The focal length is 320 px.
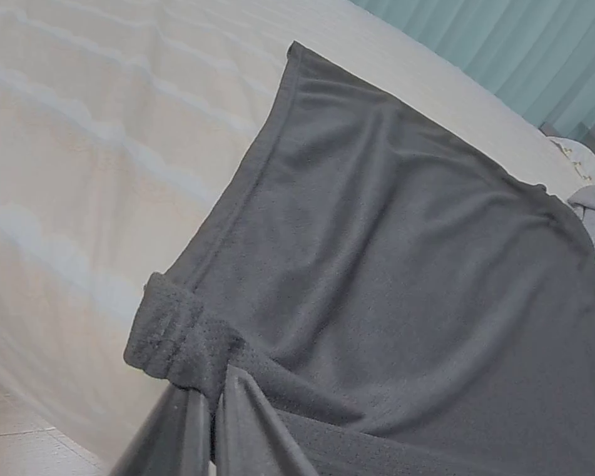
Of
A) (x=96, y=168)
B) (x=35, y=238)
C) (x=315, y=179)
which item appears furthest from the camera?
(x=315, y=179)

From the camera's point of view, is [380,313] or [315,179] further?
[315,179]

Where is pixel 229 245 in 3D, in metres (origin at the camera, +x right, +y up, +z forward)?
(-0.033, -0.004, 0.157)

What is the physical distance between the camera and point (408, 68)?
644mm

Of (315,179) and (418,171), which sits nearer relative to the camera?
(315,179)

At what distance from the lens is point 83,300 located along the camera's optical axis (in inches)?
4.51

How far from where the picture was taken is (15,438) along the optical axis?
310mm

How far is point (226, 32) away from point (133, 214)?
291mm

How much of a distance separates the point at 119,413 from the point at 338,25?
0.753 metres

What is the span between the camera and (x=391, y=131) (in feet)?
1.046

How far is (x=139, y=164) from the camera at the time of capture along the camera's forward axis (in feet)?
0.516

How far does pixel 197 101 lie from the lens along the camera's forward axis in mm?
216

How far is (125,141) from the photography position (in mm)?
160

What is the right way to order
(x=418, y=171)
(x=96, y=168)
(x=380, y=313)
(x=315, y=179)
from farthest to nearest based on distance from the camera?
(x=418, y=171), (x=315, y=179), (x=380, y=313), (x=96, y=168)

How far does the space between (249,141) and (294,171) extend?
3.8 cm

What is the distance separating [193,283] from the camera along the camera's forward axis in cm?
13.5

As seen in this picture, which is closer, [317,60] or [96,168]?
[96,168]

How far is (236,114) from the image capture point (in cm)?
22.8

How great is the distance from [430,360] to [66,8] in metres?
0.410

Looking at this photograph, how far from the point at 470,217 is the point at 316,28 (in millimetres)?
432

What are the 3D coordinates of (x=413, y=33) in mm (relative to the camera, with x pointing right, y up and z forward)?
(612, 955, 1411)

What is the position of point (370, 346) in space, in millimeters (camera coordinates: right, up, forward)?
(36, -51, 157)

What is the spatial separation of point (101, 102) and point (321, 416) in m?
0.208
